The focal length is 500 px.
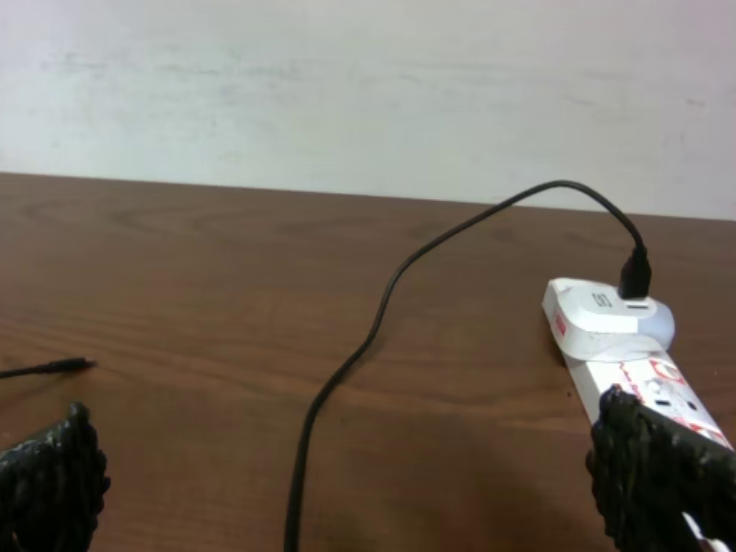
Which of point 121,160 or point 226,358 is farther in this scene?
point 121,160

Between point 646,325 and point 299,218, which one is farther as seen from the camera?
point 299,218

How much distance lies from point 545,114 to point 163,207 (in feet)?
1.456

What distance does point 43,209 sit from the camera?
551 mm

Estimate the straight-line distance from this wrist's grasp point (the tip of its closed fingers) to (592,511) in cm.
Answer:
23.2

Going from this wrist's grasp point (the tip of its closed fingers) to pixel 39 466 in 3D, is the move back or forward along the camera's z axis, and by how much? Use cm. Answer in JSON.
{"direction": "back", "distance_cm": 1.9}

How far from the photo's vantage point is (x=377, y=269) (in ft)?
1.537

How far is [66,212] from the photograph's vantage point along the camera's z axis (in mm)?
546

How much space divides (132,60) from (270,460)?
0.496 meters

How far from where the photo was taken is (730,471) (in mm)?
68

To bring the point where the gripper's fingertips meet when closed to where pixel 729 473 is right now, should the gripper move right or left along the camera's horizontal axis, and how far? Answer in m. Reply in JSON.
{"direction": "right", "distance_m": 0.054}

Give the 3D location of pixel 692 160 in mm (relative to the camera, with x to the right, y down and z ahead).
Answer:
(359, -129, 571)

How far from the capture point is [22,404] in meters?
0.306

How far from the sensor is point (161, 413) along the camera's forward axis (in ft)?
1.010

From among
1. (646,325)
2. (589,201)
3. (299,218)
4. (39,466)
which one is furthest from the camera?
(589,201)

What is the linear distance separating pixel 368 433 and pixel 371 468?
25 millimetres

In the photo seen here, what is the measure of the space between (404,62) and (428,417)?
387mm

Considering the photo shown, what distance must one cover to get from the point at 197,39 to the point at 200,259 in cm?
25.9

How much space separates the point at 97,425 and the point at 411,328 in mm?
229

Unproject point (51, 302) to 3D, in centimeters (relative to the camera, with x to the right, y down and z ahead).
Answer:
(-26.7, 2.3, 40.0)

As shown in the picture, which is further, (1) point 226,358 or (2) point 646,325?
(1) point 226,358

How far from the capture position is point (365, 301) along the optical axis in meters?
0.423

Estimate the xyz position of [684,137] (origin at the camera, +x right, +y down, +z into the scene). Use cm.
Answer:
(34.3, -15.1, 55.8)

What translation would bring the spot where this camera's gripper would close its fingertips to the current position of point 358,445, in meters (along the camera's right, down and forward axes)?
(0.000, 0.066, 0.202)

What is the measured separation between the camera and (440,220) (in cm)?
56.6

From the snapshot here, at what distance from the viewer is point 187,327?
1.251 feet

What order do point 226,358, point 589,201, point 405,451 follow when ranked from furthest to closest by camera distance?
1. point 589,201
2. point 226,358
3. point 405,451
